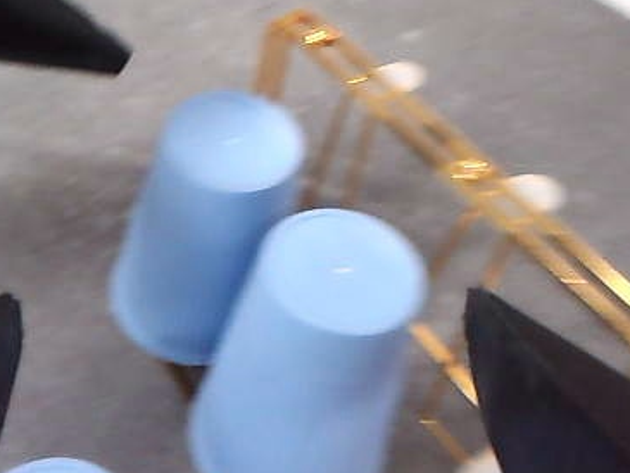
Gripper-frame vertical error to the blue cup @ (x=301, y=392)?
10.8cm down
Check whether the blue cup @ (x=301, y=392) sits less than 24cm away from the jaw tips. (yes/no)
yes
